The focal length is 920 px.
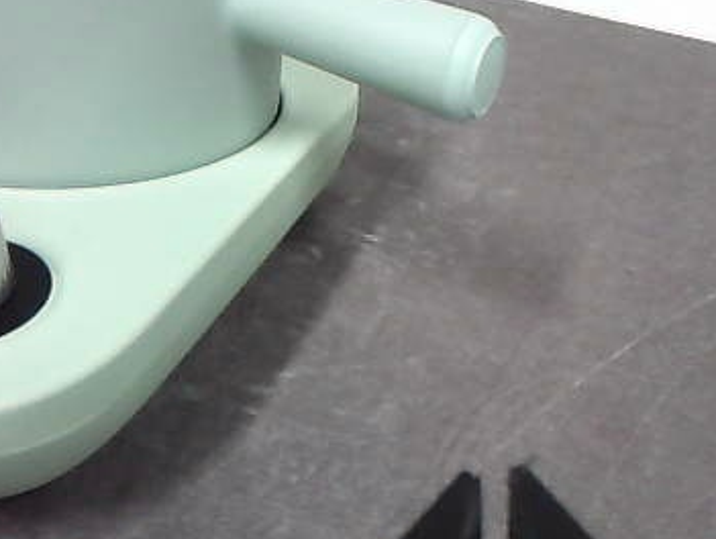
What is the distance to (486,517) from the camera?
0.891 ft

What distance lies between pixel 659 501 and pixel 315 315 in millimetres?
141

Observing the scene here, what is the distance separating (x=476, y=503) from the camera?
0.367 feet

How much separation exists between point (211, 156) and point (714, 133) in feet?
1.102

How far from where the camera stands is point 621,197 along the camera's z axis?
0.450m

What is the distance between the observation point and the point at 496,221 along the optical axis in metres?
0.418

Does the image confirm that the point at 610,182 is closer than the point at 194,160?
No

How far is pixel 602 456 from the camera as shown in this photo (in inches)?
11.65

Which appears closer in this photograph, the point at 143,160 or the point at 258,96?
the point at 143,160

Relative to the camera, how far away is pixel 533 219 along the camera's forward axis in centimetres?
42.2

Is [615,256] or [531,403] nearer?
[531,403]

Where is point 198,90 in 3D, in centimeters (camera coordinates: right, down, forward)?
(-4.9, -5.6, 30.1)

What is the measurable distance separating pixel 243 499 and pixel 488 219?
0.194m

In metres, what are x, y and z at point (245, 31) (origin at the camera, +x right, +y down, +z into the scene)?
(-0.034, -0.074, 0.297)

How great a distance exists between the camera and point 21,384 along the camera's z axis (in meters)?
0.226

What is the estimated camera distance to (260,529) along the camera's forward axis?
0.263m

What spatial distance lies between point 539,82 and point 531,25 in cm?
10.9

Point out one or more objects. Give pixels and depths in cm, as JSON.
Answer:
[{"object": "small steamer", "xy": [49, 27], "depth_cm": 26.8}]
